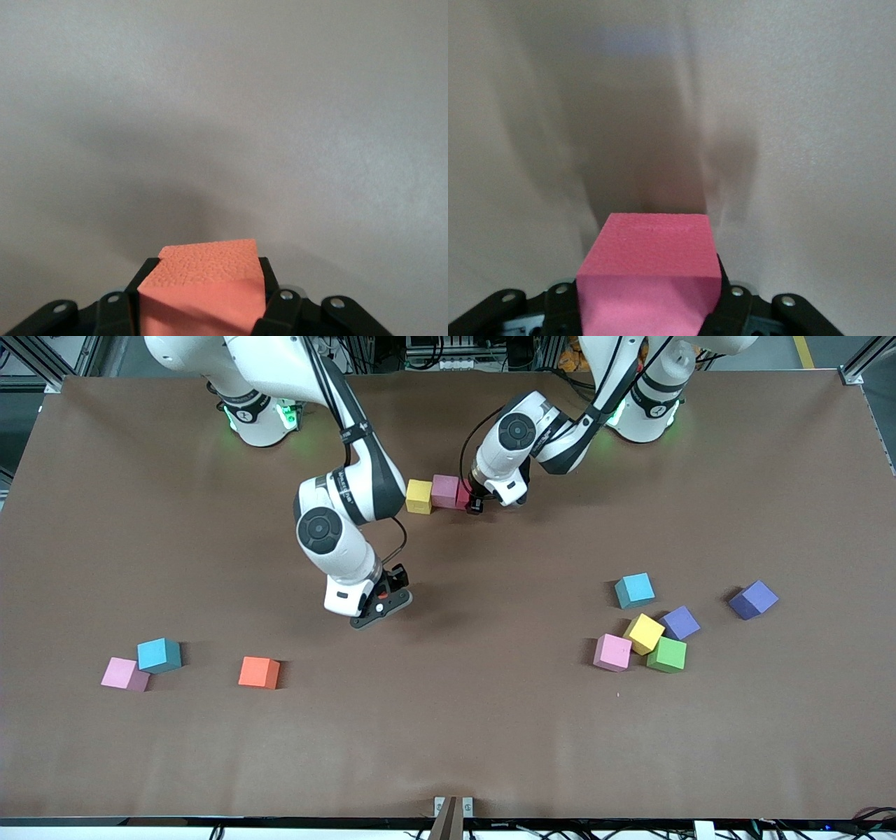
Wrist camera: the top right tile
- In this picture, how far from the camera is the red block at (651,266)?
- 11 centimeters
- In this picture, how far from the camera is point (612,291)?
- 11 centimeters
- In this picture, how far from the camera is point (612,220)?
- 15 centimeters
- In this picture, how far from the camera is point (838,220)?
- 15 centimeters
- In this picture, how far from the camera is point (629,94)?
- 15 centimeters
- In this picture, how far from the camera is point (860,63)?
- 12 centimeters
